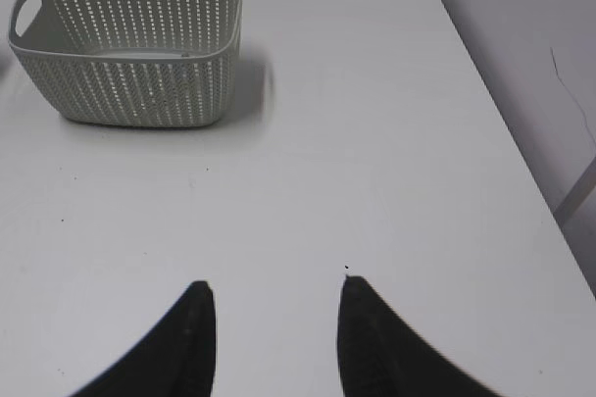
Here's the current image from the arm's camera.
[request] In the camera on the hand, the basket at column 116, row 63 is how much up or down from the gripper center line?
A) 22 millimeters up
B) 22 millimeters down
[reply] A)
[request] What lateral offset separates the basket at column 116, row 63 from the gripper's fingertips?
A) 133 millimeters right
B) 133 millimeters left
[reply] B)
[request] how far forward along the gripper's axis is the basket at column 116, row 63 relative to the finger tips
A) 520 millimeters
B) 333 millimeters
C) 814 millimeters
D) 1274 millimeters
[reply] B)
